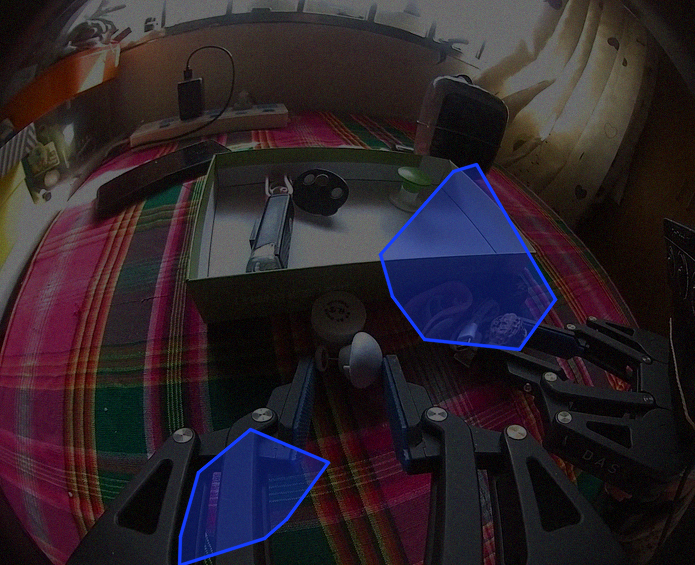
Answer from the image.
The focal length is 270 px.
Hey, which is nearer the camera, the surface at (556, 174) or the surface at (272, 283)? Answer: surface at (272, 283)
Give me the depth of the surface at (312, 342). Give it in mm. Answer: 137
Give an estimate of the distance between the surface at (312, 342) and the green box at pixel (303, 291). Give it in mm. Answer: 27
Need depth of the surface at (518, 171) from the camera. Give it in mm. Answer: 598
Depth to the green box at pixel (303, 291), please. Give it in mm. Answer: 130
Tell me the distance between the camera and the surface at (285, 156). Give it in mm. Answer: 204
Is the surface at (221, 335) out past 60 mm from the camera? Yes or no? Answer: yes
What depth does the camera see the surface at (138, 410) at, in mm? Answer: 94
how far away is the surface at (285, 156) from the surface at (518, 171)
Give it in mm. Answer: 716
